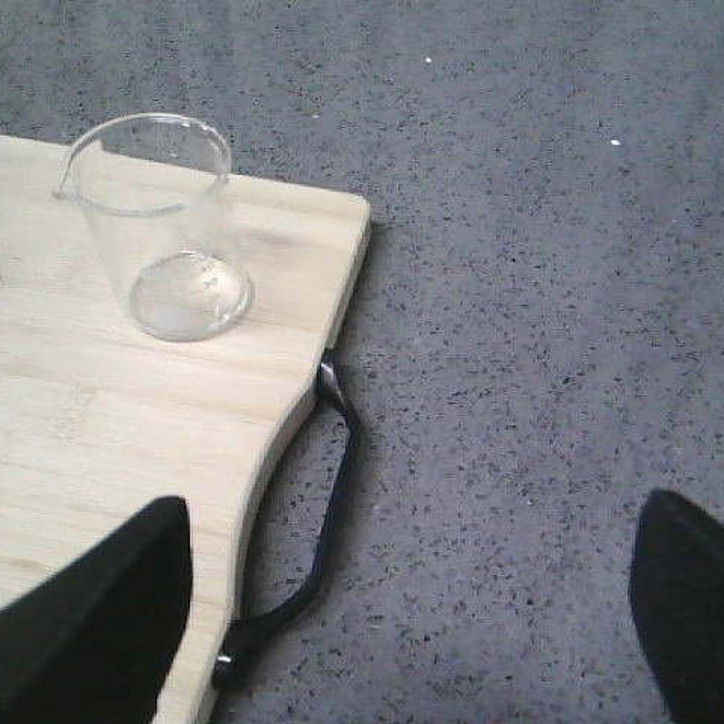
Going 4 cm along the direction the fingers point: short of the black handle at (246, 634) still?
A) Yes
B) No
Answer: A
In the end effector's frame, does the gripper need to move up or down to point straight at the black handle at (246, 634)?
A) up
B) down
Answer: B
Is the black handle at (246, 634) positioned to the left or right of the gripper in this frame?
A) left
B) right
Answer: A
